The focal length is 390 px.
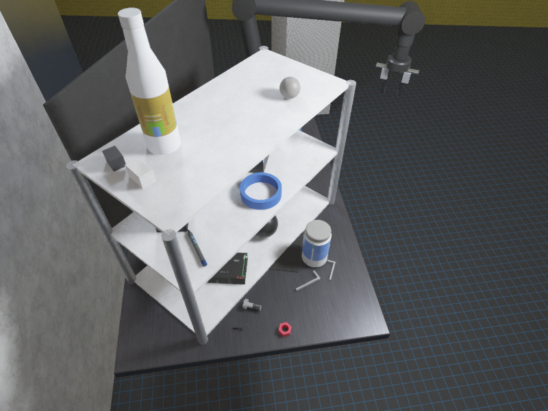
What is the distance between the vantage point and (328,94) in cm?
81.7

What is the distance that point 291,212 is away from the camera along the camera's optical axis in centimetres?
110.0

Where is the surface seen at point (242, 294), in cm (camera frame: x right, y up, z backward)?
(-7.5, -21.0, -93.4)

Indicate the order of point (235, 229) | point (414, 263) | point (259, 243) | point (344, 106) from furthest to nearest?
point (414, 263) > point (259, 243) > point (344, 106) > point (235, 229)

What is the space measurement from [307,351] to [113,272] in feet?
2.980

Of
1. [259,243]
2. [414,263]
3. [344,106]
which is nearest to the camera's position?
[344,106]

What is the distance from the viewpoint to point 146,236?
809 millimetres

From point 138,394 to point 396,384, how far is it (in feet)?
3.382

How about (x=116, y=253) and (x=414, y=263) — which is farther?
(x=414, y=263)

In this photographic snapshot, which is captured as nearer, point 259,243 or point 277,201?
point 277,201

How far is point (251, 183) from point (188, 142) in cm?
22.6

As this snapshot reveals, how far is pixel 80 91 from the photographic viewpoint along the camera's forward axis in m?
0.742

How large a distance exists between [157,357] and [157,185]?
0.414 meters

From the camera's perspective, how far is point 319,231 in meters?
0.916

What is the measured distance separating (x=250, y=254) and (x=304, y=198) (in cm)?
24.2

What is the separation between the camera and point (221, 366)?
64.20 inches

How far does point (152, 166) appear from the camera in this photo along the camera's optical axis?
672 millimetres

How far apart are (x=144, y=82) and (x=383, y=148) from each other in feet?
7.058

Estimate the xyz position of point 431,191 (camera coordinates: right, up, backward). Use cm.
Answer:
(91.7, 8.2, -229.1)

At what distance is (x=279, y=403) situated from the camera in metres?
1.541

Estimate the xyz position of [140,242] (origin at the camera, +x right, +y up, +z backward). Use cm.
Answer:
(-27.0, -7.4, -80.0)

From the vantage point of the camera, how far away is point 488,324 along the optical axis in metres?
1.758
